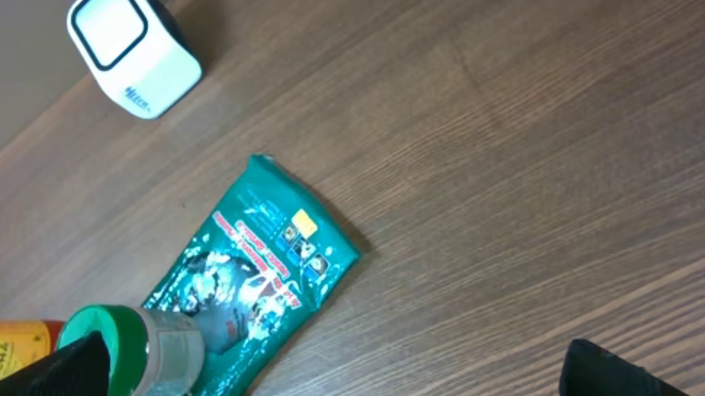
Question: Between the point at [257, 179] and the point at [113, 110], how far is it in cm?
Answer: approx. 25.9 centimetres

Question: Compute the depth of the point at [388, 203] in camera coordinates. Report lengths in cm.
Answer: approx. 34.4 centimetres

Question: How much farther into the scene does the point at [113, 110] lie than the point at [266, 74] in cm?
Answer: approx. 8.9 centimetres

